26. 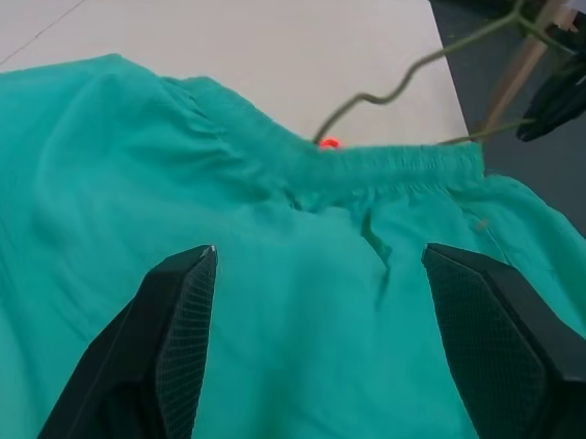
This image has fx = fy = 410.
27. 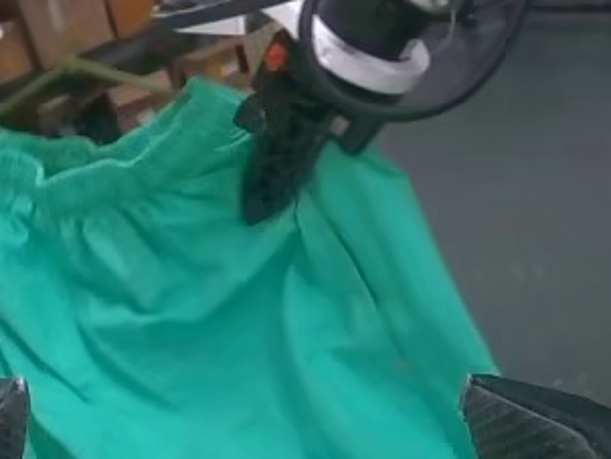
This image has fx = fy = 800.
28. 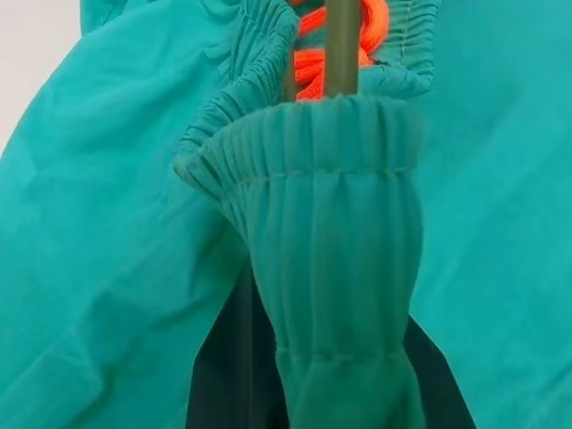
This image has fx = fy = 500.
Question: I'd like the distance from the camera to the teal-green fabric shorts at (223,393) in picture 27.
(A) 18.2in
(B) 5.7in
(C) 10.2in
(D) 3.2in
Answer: (A)

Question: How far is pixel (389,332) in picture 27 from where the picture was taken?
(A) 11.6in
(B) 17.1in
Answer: (B)

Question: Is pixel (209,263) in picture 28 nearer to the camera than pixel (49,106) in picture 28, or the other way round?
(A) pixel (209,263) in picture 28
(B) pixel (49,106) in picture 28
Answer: (A)

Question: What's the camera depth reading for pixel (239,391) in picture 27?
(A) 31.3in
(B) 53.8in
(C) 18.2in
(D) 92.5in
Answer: (C)

